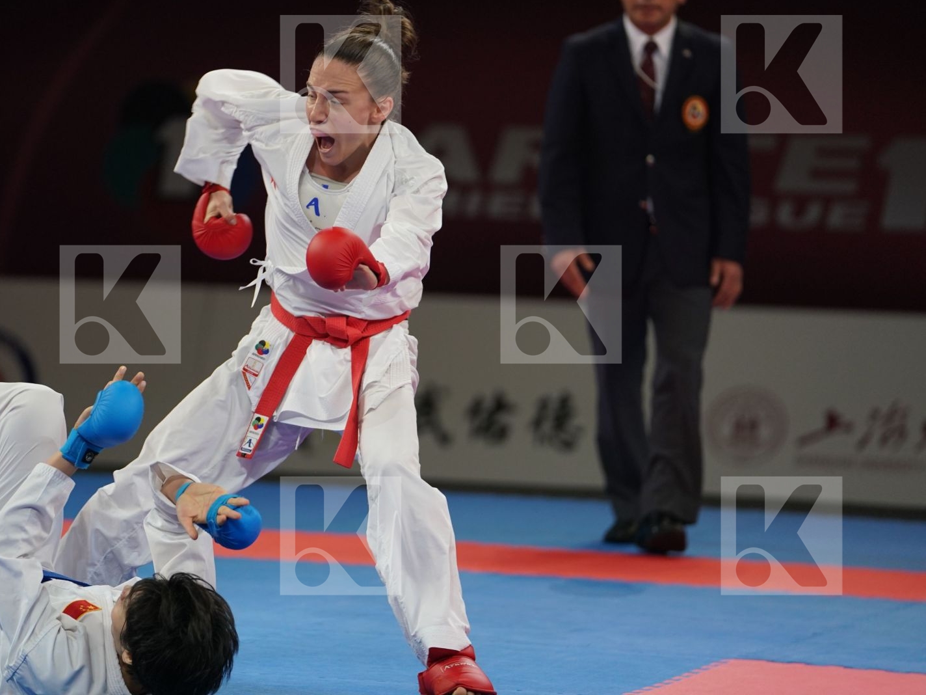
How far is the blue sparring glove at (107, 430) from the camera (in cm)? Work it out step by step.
Endpoints: (136, 385), (76, 469)
Real size: about 19.8 cm
Apparent size = sqrt((136 - 76)^2 + (469 - 385)^2) = 103 px
Focal length: about 5920 px
Distance from the camera = focal length * real size / apparent size = 5920 * 19.8 / 103 = 1138.0 cm
